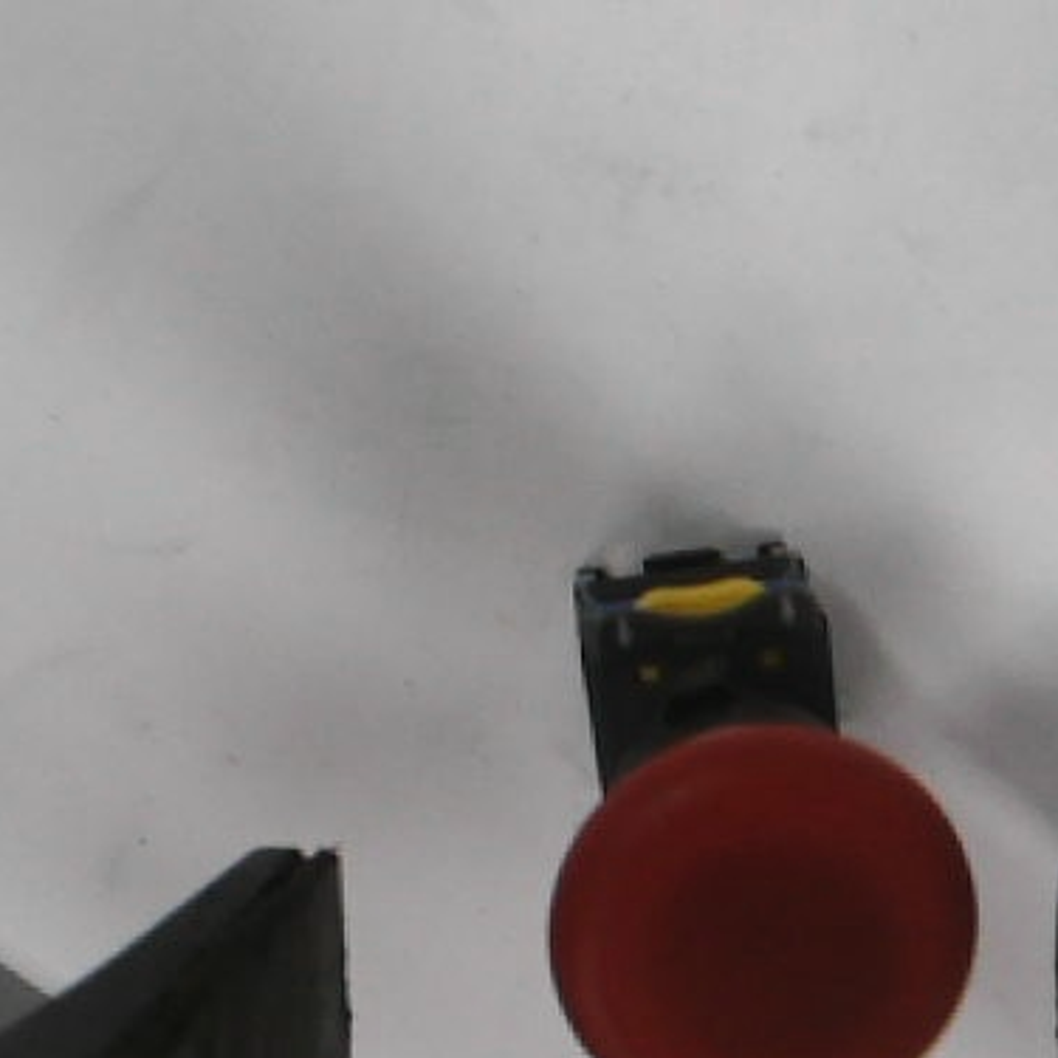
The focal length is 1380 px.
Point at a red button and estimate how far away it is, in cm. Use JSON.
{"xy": [763, 901], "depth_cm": 12.2}
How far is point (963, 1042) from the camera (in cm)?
21.6
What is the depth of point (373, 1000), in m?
0.204
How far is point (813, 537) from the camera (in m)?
0.191
